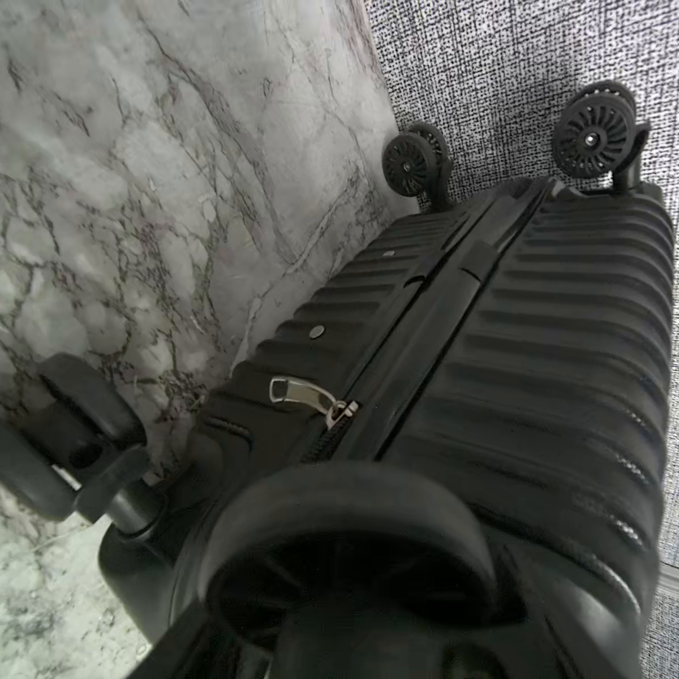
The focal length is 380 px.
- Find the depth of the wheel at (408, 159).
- Roughly 30.7 centimeters from the viewpoint.
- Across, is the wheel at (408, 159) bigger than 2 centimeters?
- Yep.
